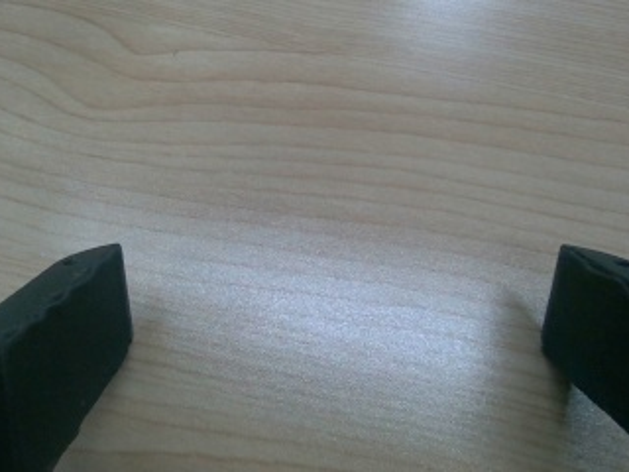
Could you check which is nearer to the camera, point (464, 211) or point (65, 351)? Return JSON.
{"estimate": "point (65, 351)"}
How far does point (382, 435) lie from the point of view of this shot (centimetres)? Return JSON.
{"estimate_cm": 9.2}
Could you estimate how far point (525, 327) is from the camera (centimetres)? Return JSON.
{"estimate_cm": 10.4}
